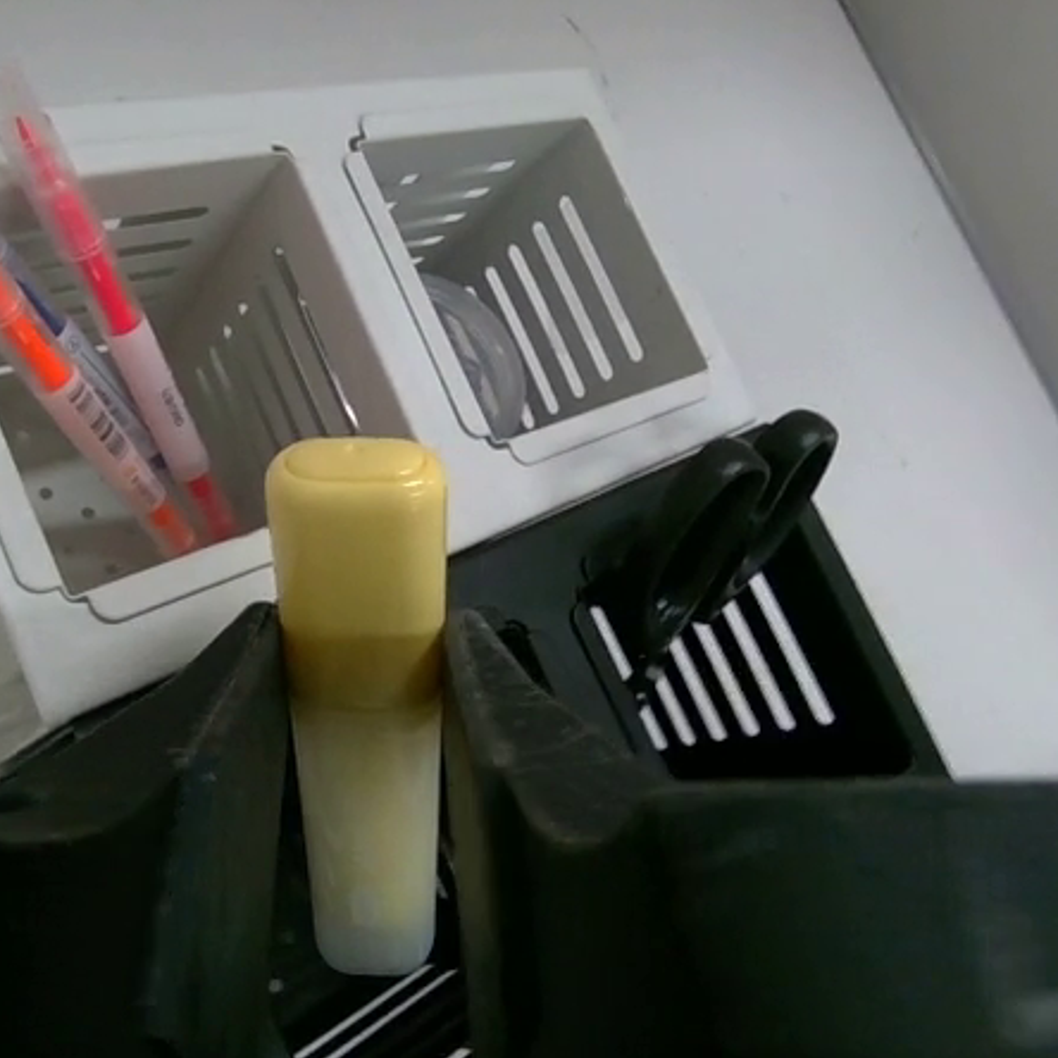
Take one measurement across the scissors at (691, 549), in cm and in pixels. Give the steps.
True span ≈ 6.4 cm
Edge pixels: (620, 633), (810, 413)
Span in pixels = √((810 − 620)² + (633 − 413)²) = 291 px
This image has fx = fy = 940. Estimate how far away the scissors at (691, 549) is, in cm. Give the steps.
Depth = focal length × true span / span in pixels = 940 × 6.4 / 291 = 20.7 cm
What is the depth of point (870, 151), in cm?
57.1
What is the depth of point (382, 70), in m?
0.40
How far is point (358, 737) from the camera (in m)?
0.14
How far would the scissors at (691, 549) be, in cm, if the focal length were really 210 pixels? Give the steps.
Depth = focal length × true span / span in pixels = 210 × 6.4 / 291 = 4.6 cm
